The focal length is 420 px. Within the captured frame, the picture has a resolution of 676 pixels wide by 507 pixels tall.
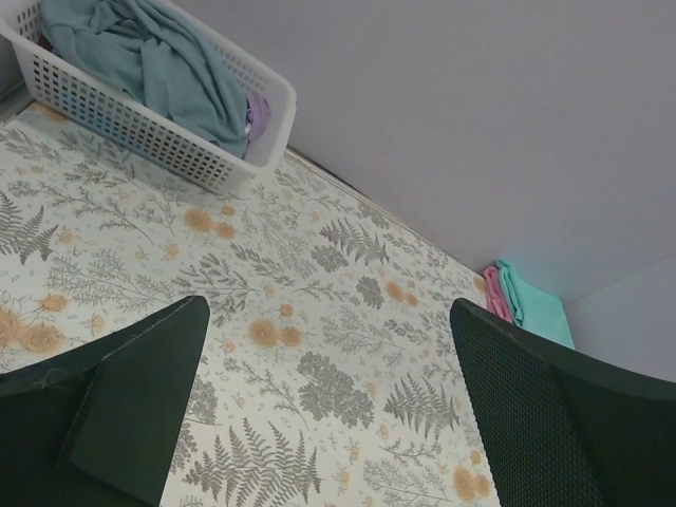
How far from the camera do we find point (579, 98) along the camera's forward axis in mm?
679

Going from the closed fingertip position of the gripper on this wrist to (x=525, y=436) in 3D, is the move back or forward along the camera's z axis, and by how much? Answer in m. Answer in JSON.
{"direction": "back", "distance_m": 0.058}

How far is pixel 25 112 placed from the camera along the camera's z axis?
1.671 feet

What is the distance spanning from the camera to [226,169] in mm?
548

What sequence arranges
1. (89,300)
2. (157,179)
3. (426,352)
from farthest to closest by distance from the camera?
(426,352), (157,179), (89,300)

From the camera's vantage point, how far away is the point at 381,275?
0.74 m

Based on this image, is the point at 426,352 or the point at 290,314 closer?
the point at 290,314

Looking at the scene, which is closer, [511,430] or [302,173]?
[511,430]

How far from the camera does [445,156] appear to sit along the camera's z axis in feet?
2.58

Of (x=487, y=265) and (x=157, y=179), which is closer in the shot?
(x=157, y=179)

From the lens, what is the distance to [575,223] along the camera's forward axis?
2.818 ft

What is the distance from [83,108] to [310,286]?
37.6 cm

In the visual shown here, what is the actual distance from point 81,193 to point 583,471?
557 mm

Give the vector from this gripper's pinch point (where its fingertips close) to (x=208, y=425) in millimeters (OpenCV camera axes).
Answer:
(-127, 160, 287)

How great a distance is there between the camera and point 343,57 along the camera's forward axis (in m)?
0.68

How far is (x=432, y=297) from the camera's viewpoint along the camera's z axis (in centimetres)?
79.9

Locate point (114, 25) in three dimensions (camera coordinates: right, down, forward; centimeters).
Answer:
(-27.8, -29.9, 52.9)

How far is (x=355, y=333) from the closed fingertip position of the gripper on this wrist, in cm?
49.2

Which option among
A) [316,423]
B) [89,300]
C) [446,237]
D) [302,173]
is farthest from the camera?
[446,237]

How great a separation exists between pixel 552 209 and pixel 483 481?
1.765 ft

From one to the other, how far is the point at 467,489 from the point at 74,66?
0.75m

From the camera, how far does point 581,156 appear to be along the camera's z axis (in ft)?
2.46

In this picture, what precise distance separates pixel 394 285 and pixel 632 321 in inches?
22.64

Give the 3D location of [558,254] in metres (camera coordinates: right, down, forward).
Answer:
(0.514, -0.007, 0.925)

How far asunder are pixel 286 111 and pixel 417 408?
0.50 m

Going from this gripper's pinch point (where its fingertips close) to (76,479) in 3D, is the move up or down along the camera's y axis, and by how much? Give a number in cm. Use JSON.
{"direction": "down", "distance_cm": 2.3}

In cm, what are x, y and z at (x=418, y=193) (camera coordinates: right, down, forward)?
(18.4, -13.1, 85.6)
